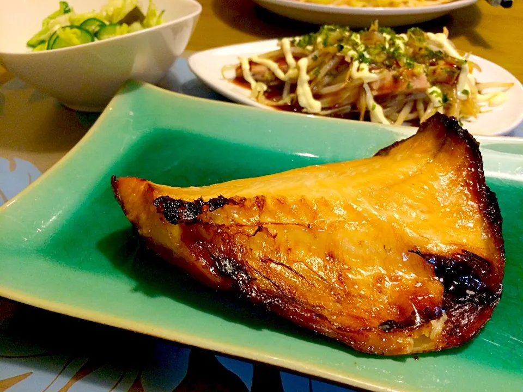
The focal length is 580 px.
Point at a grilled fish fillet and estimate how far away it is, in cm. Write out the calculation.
Location: (346, 242)
Opposite edges: (125, 214), (504, 255)
Size in pixels = √((504 − 125)² + (255 − 214)²) = 381 px
True size ≈ 16.5 cm
Depth = focal length × true size / size in pixels = 580 × 16.5 / 381 = 25.1 cm
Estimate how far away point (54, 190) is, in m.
0.288
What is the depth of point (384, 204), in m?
0.265
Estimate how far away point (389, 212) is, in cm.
26.3
